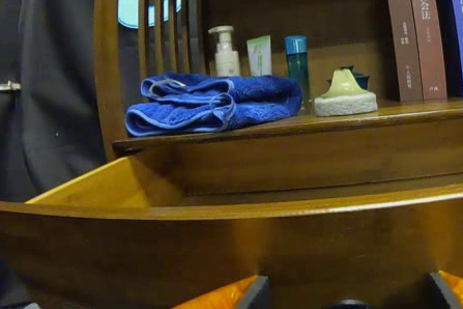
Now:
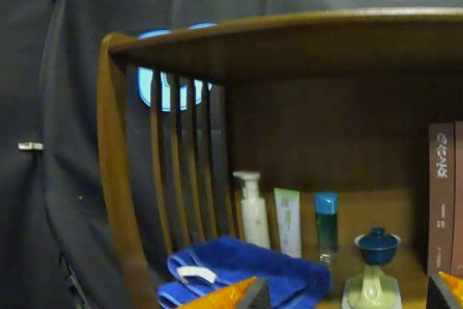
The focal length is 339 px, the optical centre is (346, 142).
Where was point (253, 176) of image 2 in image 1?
[226, 29]
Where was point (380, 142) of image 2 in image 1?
[343, 5]
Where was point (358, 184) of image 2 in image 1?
[326, 39]
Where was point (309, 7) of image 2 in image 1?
out of view
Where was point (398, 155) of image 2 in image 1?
[360, 14]
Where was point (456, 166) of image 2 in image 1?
out of view
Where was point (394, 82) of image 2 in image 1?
out of view
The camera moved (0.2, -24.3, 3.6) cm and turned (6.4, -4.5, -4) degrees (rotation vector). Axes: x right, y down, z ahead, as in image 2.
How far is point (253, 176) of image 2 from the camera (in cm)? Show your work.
Match in image 1: (226, 29)
Lens distortion: too large to triangulate
Depth ≈ 56.9 cm
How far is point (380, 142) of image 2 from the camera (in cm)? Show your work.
Match in image 1: (343, 5)
Lens distortion: too large to triangulate
Depth ≈ 62.6 cm
